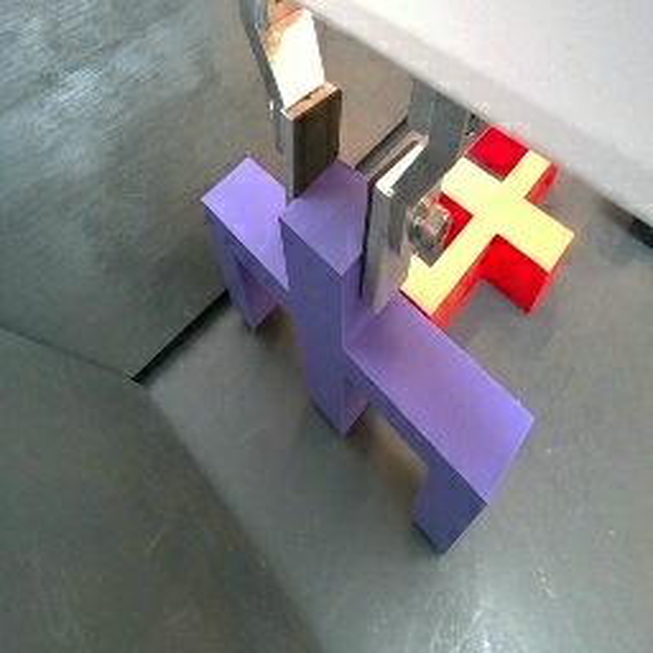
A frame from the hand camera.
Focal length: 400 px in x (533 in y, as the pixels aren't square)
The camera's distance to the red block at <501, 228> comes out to 0.233 m.
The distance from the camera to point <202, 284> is 0.244 m.
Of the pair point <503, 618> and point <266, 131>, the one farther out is point <266, 131>.
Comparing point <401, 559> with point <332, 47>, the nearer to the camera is point <401, 559>.
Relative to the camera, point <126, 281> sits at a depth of 0.224 m.
